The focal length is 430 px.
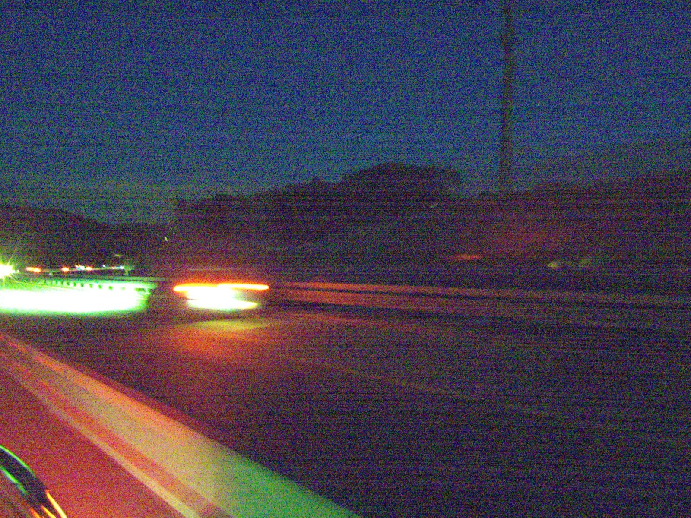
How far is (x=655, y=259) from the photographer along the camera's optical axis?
179ft

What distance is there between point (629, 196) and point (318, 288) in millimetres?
76838

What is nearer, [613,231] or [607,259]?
[607,259]

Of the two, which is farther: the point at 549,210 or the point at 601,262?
the point at 549,210

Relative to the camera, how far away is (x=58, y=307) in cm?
1633

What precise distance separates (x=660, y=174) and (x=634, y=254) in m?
24.2

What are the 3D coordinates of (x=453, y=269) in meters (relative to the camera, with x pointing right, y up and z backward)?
(18.74, -1.71, -73.91)

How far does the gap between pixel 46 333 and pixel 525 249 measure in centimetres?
7210

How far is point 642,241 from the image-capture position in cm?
6046

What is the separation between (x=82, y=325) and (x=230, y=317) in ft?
15.0

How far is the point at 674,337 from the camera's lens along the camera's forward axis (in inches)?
289

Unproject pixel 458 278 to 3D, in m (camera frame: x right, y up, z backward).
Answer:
(18.88, -3.20, -70.88)

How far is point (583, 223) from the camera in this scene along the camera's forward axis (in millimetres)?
70283

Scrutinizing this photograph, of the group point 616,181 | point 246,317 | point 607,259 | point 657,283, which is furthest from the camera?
point 616,181

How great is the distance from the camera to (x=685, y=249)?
55.7 meters

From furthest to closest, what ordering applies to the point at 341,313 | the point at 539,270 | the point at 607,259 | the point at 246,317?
1. the point at 539,270
2. the point at 607,259
3. the point at 341,313
4. the point at 246,317

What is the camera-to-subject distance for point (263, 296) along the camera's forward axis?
9.55 m

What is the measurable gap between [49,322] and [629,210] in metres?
77.9

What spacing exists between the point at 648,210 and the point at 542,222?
1605 cm

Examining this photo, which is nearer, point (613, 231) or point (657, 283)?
point (657, 283)

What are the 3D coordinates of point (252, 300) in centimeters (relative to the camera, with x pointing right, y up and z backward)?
(-199, -87, -939)

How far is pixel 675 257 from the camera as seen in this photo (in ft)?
174

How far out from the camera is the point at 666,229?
60279mm
